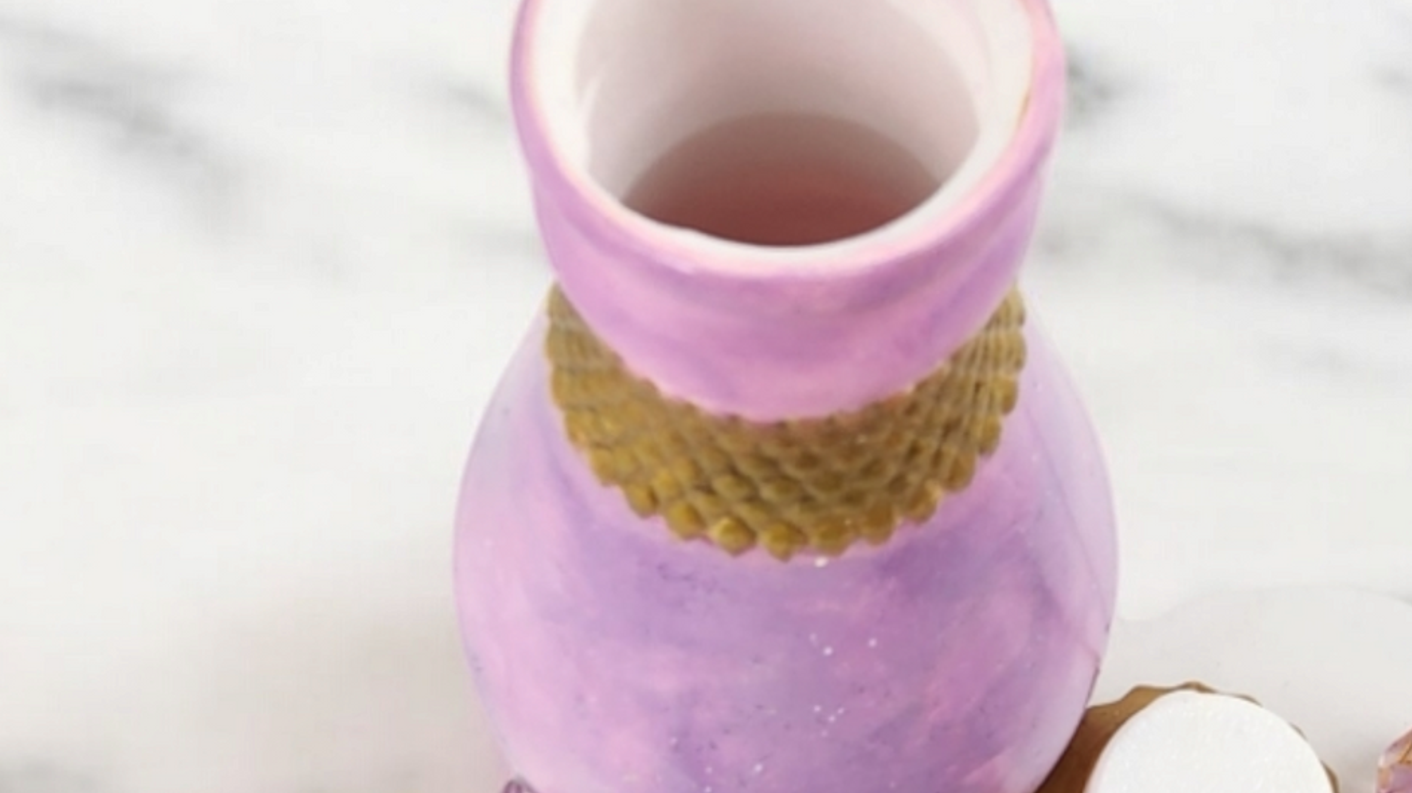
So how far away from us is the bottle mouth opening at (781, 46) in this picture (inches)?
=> 12.1 in
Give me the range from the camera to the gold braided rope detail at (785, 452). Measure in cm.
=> 30.1 cm
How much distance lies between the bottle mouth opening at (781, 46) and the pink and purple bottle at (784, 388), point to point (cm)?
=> 3.0 cm
